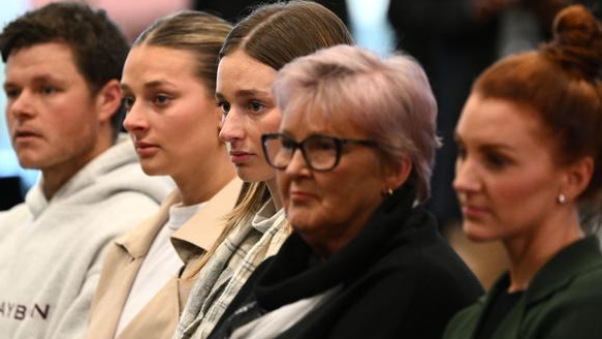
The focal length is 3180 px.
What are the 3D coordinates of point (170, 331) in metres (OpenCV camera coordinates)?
(-0.29, 0.35, 6.98)

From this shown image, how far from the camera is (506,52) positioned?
11382 millimetres

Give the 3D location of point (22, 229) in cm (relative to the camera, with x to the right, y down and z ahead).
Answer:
(-78, 17, 893)

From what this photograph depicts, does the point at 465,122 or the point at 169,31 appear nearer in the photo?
the point at 465,122

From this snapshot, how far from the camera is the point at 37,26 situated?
28.7 ft

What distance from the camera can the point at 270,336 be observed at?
17.9 feet

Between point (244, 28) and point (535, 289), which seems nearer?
point (535, 289)

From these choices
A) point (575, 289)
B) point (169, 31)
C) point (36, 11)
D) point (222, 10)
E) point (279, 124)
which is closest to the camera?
point (575, 289)

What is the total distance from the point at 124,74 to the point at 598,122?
2809mm

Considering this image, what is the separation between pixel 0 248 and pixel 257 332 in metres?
3.46

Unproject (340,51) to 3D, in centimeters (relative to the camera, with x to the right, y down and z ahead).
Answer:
(7, -20, 551)

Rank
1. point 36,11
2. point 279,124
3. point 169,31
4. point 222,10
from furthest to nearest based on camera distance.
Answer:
point 222,10 > point 36,11 > point 169,31 > point 279,124

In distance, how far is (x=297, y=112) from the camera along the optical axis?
17.7 ft

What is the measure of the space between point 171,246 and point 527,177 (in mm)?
2857

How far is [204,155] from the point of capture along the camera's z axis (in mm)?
7375

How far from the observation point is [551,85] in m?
4.78

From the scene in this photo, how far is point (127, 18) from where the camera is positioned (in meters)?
14.8

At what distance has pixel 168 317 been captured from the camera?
7.02 metres

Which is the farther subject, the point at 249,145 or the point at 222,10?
the point at 222,10

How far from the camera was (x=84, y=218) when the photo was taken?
28.1 feet

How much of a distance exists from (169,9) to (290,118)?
374 inches

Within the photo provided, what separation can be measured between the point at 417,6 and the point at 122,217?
388 centimetres

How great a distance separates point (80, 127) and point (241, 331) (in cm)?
311
